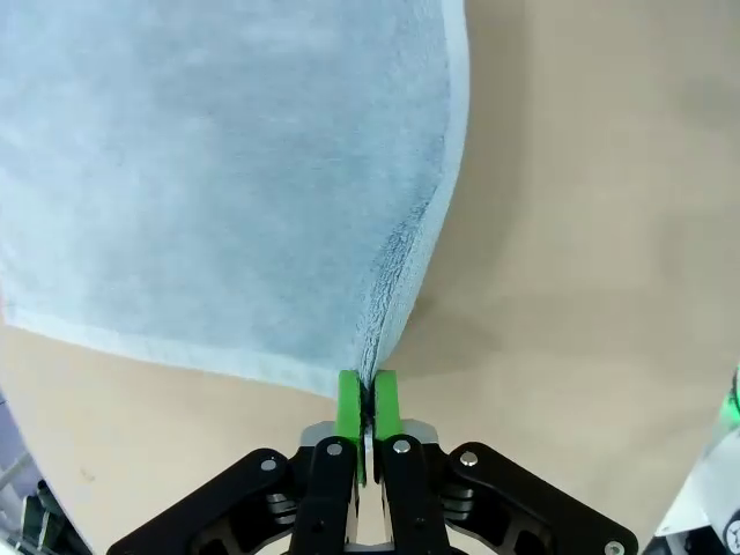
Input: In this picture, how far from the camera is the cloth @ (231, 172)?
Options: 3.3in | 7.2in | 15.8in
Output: 7.2in
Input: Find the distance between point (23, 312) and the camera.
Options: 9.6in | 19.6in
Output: 9.6in
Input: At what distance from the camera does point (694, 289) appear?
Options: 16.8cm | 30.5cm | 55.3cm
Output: 16.8cm
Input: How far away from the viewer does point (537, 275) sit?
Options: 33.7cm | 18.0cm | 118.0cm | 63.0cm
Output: 18.0cm
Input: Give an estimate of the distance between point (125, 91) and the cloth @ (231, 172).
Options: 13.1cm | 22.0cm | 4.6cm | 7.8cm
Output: 7.8cm
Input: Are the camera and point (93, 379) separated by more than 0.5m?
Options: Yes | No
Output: No
